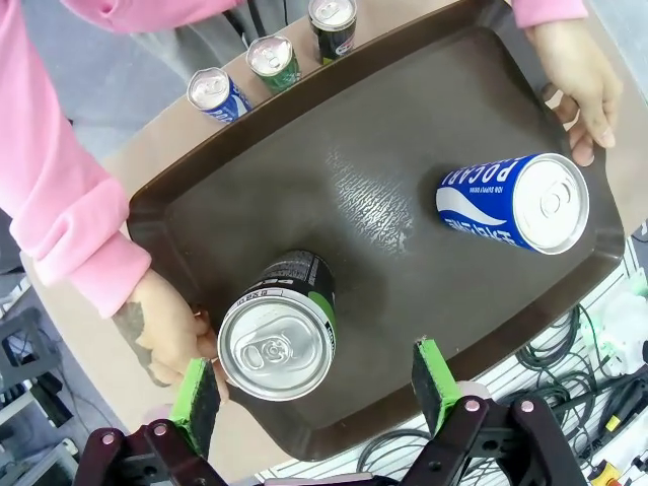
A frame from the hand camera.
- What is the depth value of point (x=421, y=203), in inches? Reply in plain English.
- In camera coordinates, point (x=421, y=203) has a depth of 13.1 inches.
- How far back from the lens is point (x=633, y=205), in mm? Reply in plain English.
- The estimated depth of point (x=633, y=205) from the camera is 503 millimetres.
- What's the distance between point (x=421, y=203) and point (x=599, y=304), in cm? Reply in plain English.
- The segment joining point (x=421, y=203) and point (x=599, y=304) has a length of 65.4 centimetres.
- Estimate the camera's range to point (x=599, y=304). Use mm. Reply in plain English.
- From the viewpoint of this photo, point (x=599, y=304) is 662 millimetres away.
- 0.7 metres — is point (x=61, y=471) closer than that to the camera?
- No.
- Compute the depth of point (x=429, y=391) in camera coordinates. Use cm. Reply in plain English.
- Measured from the camera, point (x=429, y=391) is 11.8 centimetres away.
